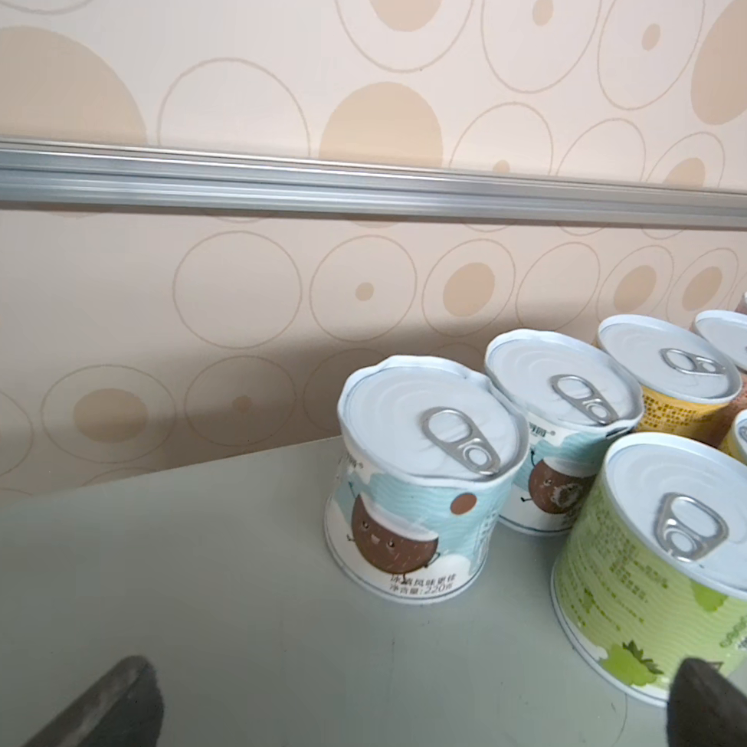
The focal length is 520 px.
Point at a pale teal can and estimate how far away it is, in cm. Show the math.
Position in the image: (415, 492)
Endpoints: (340, 471), (509, 491)
Span in the image = √((509 − 340)² + (491 − 471)²) = 170 px
True span ≈ 6.1 cm
Depth = focal length × true span / span in the image = 520 × 6.1 / 170 = 18.7 cm
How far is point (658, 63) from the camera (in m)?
0.453
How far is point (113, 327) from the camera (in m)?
0.415
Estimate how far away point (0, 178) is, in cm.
30.8
